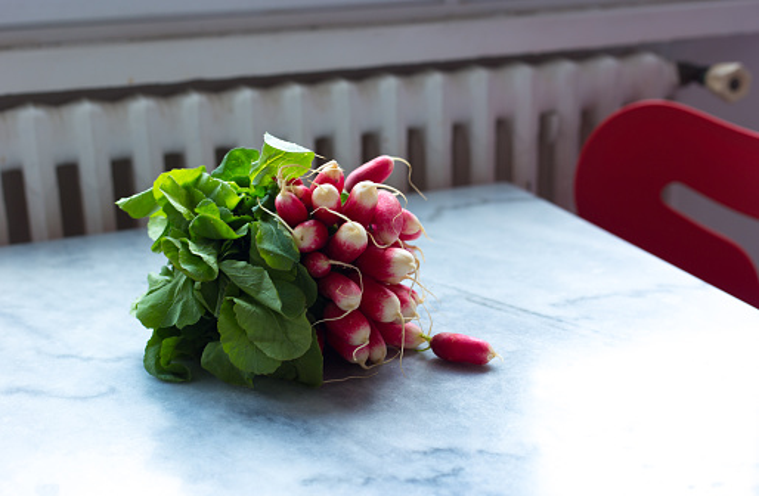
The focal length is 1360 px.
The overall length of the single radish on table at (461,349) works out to 1.9 in.
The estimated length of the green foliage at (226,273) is 6.1 in.
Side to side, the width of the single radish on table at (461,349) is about 0.7 in.
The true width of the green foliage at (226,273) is 4.2 in.
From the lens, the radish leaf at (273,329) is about 36.3 in away.
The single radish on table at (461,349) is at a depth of 38.7 in.
